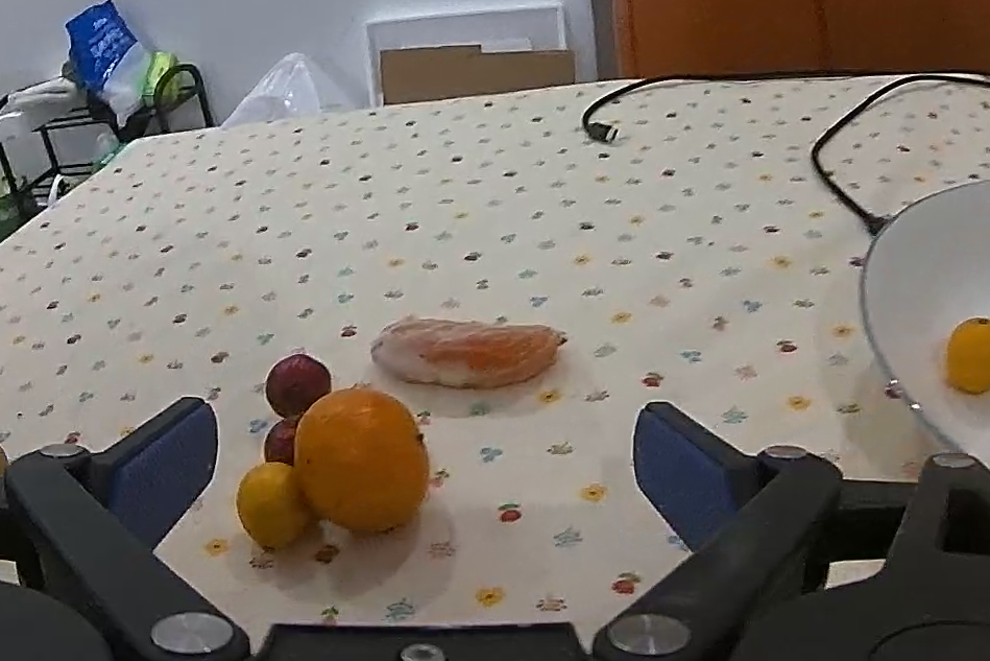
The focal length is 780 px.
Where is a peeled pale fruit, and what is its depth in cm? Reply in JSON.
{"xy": [473, 355], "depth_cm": 27.9}
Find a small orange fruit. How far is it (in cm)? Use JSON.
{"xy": [976, 351], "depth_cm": 21.3}
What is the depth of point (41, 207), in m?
2.20
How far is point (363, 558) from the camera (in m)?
0.22
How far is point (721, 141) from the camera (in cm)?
44.7
